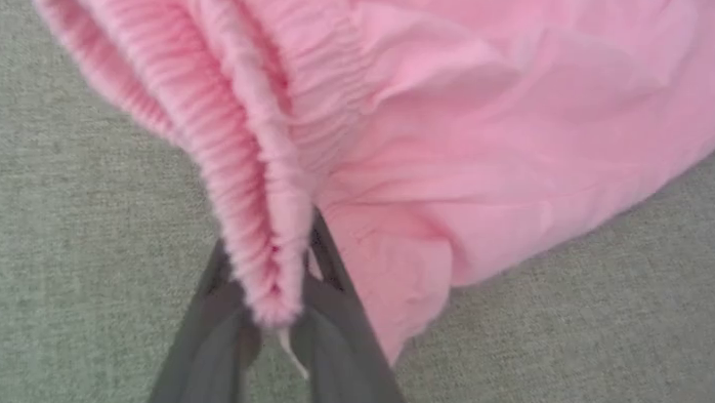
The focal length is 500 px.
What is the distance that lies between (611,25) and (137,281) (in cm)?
20.9

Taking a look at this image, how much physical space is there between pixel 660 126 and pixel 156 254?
0.187m

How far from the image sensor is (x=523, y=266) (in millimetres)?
168

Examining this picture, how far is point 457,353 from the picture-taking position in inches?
5.81

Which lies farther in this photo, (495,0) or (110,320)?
(495,0)

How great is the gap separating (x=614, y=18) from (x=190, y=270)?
20.0 cm

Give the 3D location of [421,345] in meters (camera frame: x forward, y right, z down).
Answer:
(0.145, 0.017, 0.040)

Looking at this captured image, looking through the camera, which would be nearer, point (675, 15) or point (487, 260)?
point (487, 260)

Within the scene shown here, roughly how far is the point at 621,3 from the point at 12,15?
0.782 ft

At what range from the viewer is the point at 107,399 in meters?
0.111

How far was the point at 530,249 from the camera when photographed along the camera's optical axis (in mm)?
159

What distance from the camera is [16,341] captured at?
10.8 cm

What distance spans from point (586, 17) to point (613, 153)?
0.207 ft

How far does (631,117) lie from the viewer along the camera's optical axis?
7.69 inches

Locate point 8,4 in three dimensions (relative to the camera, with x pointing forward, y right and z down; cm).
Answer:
(14.5, -11.2, -6.3)

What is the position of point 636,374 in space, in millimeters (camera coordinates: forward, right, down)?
(166, 85, 53)

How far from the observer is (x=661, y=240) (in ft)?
0.635

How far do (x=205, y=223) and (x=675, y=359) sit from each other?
0.155 m

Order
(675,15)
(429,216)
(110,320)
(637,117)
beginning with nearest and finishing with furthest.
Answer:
(110,320) → (429,216) → (637,117) → (675,15)

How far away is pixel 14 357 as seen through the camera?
4.21 inches

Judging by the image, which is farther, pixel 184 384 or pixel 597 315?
pixel 597 315

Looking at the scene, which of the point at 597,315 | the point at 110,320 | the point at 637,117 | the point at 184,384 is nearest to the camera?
the point at 184,384

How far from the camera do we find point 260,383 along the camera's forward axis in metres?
0.124
